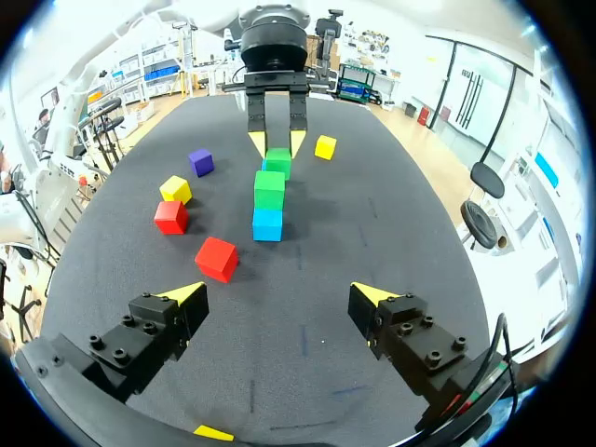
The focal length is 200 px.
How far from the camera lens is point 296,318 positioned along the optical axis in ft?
0.544

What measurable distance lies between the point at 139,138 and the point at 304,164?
2496mm

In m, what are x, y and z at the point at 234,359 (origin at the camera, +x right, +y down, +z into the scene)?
(-0.045, 0.125, 0.134)

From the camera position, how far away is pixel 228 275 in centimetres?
18.1

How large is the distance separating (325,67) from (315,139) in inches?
89.22

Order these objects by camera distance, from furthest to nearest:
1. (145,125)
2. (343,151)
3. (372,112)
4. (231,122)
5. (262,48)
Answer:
(372,112)
(145,125)
(231,122)
(343,151)
(262,48)

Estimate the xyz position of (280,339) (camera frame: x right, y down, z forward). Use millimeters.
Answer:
(-4, 110, 152)

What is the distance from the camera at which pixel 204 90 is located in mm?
2980

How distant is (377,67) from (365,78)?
66.7cm

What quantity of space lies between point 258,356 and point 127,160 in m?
0.438

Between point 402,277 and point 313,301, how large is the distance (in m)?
0.115

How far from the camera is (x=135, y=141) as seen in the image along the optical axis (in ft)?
5.724

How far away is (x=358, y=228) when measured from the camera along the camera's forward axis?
0.241 m

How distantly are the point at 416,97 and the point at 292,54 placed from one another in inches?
207.25

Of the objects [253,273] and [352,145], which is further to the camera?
[352,145]

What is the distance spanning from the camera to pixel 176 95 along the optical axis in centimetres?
292.2

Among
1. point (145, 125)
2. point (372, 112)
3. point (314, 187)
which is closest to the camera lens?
point (314, 187)

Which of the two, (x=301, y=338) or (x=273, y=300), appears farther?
(x=273, y=300)

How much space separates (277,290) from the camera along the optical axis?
18.3 cm

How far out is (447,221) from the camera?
26.7 cm

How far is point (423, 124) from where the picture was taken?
3.230m

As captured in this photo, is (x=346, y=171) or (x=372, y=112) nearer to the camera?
(x=346, y=171)

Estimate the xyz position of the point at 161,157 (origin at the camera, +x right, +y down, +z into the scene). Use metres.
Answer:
(-0.241, -0.115, 0.317)
